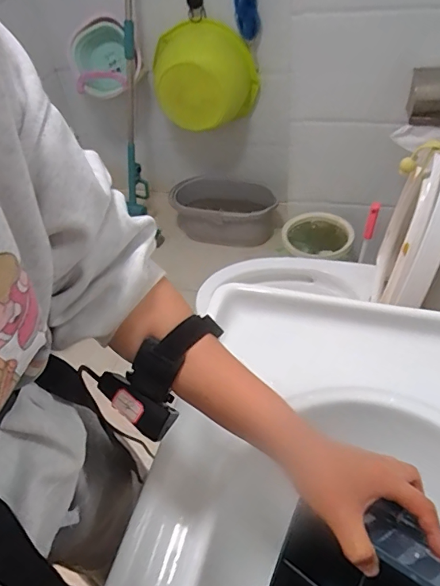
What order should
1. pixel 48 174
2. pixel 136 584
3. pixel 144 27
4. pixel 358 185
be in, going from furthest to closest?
pixel 144 27 > pixel 358 185 > pixel 136 584 > pixel 48 174

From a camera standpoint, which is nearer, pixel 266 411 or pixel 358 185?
pixel 266 411

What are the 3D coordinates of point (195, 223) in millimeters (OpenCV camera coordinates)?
(-102, -287, 1857)

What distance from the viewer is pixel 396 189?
53.50 inches

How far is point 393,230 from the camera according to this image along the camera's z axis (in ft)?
3.531

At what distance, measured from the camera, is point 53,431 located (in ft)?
1.188

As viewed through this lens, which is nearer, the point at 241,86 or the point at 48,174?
the point at 48,174

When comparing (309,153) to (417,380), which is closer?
(417,380)

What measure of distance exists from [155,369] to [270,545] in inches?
9.84

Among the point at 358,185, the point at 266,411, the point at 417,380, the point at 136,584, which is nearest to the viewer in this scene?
the point at 266,411

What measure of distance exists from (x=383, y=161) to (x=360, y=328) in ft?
3.018

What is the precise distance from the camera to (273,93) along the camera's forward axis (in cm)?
159.1

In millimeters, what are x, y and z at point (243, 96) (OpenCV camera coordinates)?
(84, -697, 1598)

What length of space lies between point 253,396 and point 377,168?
1.181m

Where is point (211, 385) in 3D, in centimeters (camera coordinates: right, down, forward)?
(-0.6, 7.3, 35.8)

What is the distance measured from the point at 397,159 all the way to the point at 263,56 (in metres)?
0.623

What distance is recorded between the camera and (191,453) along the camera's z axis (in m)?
0.484

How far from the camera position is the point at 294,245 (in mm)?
1492

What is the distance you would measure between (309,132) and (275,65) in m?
0.254

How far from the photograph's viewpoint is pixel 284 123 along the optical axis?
1.581 meters

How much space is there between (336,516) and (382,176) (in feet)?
4.014

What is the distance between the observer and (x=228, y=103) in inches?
63.00

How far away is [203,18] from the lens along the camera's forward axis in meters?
1.543
